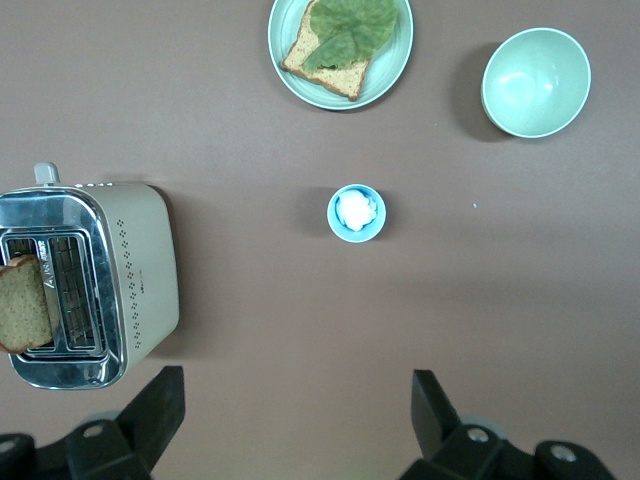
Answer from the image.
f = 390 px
Prompt: How wide does the pale blue cup seen at [372, 229] measure, in meters? Format: JSON
Response: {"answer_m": 0.080}

Prompt: Work out how far the pale blue cup seen at [372, 229] is from the camera's viewpoint. (Unit: meters) Format: JSON
Response: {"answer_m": 0.541}

Prompt: How far off is the pale green bowl seen at [536, 80] from whoever took this picture, in meters? Format: JSON
Response: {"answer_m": 0.533}

